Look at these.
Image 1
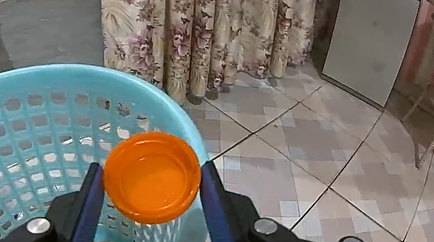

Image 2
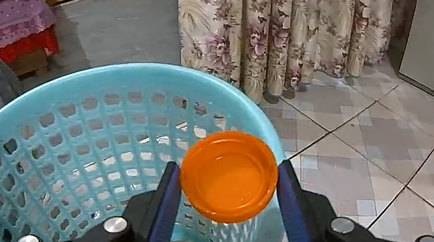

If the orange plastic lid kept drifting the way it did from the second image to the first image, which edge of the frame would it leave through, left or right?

left

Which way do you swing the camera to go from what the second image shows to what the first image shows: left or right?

right

